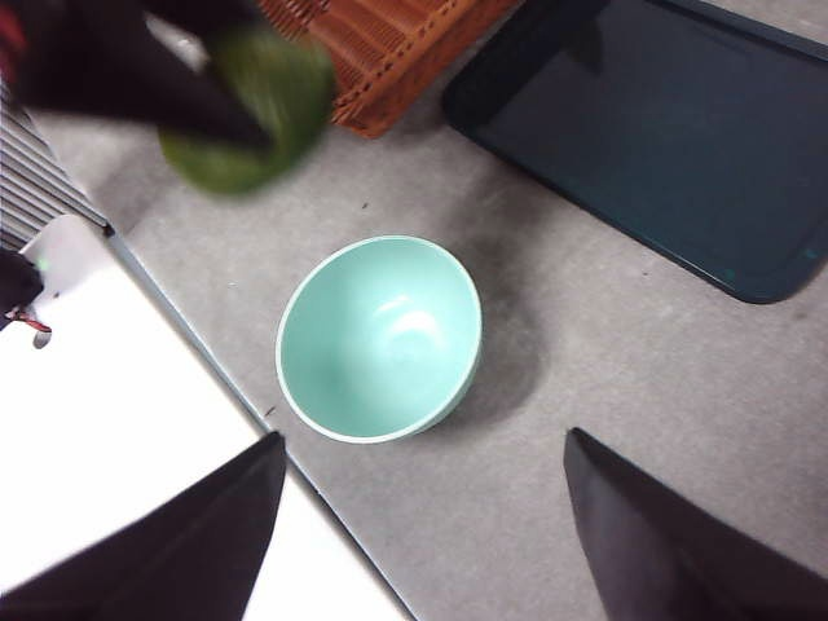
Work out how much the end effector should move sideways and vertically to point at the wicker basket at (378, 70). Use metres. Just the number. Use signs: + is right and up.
-0.030, 0.079

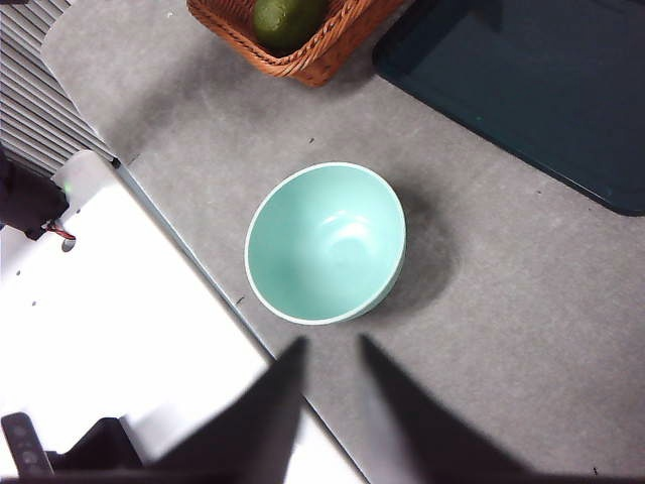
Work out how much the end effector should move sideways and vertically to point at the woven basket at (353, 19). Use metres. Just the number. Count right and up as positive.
0.018, 0.105

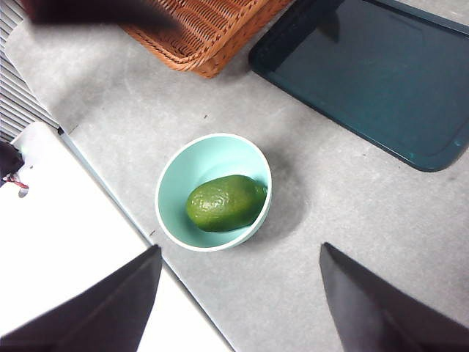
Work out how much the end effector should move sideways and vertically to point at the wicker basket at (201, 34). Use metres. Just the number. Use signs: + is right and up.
-0.055, 0.087

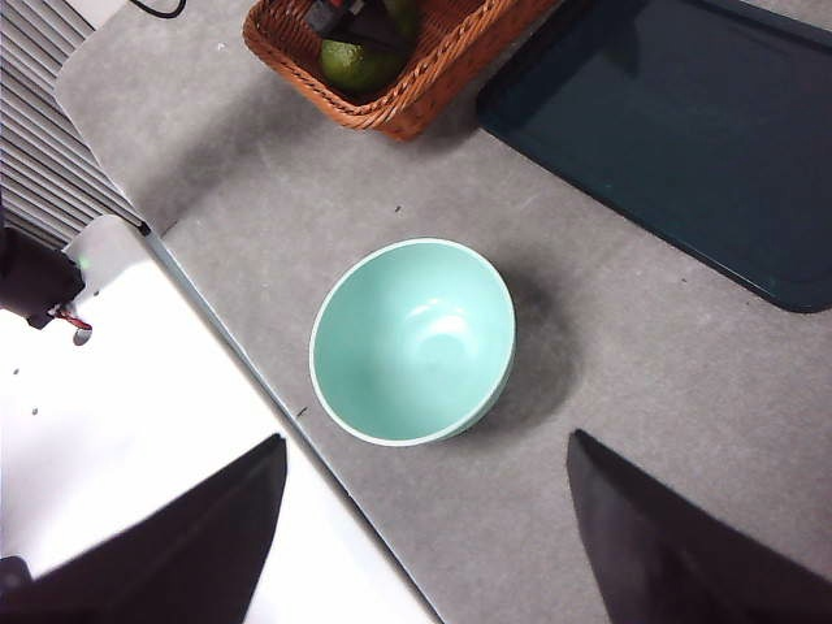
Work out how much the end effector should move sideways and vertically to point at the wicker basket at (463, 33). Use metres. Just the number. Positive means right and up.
0.023, 0.101

